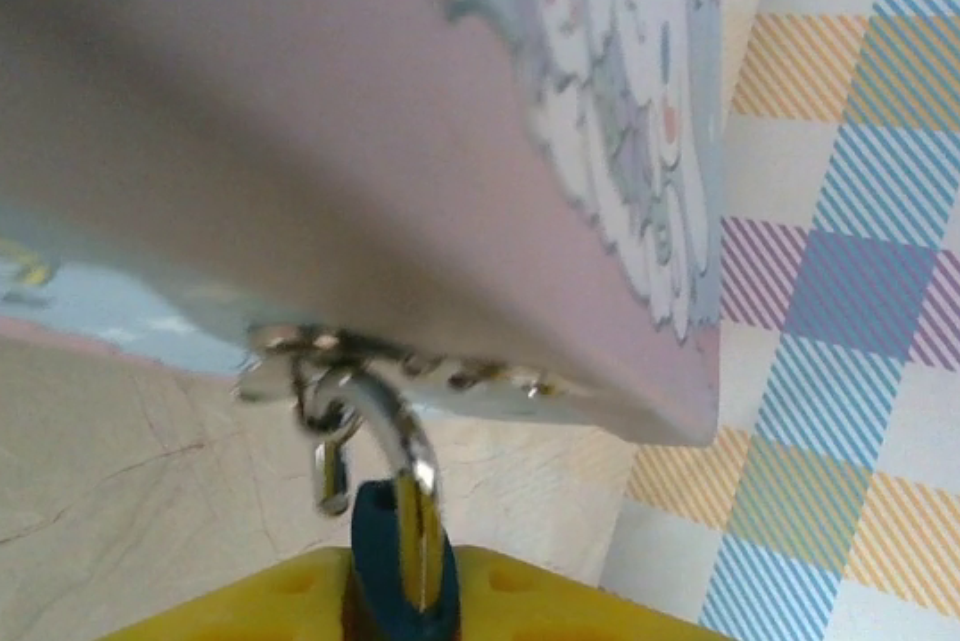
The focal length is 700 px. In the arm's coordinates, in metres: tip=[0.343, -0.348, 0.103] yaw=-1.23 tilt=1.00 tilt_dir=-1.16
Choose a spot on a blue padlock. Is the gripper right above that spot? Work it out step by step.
Blue padlock: at (404, 563)
Where the gripper would land: (46, 418)
Offset right in the picture ≈ -0.010 m, ignoring height (the point only appears right of the landing spot because of the viewpoint)
Offset up in the picture ≈ 0.014 m, ignoring height (the point only appears below the landing spot because of the viewpoint)
Picture right, in the arm's axes = (cos(yaw), sin(yaw)) = (cos(-1.23), sin(-1.23)) = (0.334, -0.942)
Picture up, in the arm's axes = (-sin(yaw), cos(yaw)) = (0.942, 0.334)
Move = offset right × picture right + offset up × picture up = -0.010 × (0.334, -0.942) + 0.014 × (0.942, 0.334) = (0.010, 0.014) m
New position = tip + move = (0.343, -0.348) + (0.010, 0.014) = (0.353, -0.334) m
Distance to move = √(0.010² + 0.014²) = 0.017 m
Lined up (within 0.02 m)? 0.017 < 0.02, so yes
